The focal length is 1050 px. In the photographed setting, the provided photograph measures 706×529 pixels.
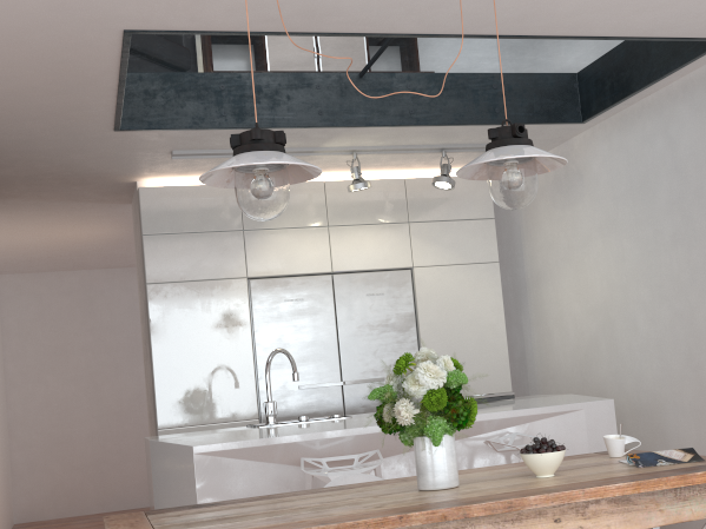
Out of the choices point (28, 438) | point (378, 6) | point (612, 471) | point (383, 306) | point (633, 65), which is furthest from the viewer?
point (28, 438)

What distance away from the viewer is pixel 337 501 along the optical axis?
318 centimetres

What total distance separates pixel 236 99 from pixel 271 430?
181cm

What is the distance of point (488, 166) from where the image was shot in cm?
343

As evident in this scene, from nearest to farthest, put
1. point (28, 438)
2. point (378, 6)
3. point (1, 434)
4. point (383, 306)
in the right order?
point (378, 6) → point (383, 306) → point (1, 434) → point (28, 438)

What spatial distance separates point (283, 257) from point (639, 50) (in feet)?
8.74

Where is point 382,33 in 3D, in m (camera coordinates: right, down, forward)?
(0.12, -0.95, 4.35)

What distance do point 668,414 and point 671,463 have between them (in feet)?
8.43

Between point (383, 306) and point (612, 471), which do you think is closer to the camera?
point (612, 471)

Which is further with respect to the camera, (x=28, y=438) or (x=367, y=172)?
(x=28, y=438)

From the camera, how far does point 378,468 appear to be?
15.4 ft

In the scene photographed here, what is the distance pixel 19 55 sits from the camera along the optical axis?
14.1 feet

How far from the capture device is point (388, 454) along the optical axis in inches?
198

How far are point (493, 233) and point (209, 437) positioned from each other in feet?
9.81

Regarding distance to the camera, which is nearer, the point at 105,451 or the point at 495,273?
the point at 495,273

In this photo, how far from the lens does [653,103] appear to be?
567cm

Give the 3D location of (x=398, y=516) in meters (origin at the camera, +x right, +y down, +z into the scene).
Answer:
(0.12, 0.66, 2.71)

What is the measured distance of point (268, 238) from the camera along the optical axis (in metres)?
6.91

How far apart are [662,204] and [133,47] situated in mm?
2877

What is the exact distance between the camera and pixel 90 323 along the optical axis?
36.3 ft

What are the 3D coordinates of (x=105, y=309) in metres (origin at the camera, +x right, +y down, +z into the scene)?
(-2.56, 0.47, 11.11)

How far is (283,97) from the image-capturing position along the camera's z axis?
578cm

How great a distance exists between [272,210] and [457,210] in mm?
4194
